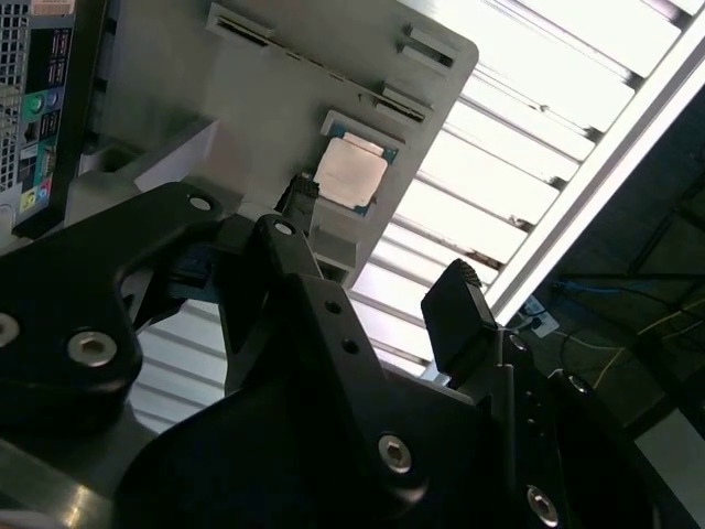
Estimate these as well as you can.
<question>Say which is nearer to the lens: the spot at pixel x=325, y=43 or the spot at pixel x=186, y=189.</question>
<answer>the spot at pixel x=186, y=189</answer>
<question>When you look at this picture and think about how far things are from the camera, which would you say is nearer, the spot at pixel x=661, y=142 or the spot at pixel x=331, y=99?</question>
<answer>Going with the spot at pixel x=331, y=99.</answer>
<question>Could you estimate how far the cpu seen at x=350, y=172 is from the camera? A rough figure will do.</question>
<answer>Approximately 30 centimeters.</answer>
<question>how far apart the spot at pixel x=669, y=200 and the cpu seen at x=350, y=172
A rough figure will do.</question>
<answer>About 124 centimeters apart.</answer>
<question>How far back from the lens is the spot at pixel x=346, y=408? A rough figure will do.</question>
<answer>About 7 centimeters.</answer>
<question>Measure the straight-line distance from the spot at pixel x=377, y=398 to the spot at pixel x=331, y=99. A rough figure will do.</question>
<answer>26 centimeters</answer>
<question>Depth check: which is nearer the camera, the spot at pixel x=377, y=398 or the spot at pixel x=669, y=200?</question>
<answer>That's the spot at pixel x=377, y=398.</answer>
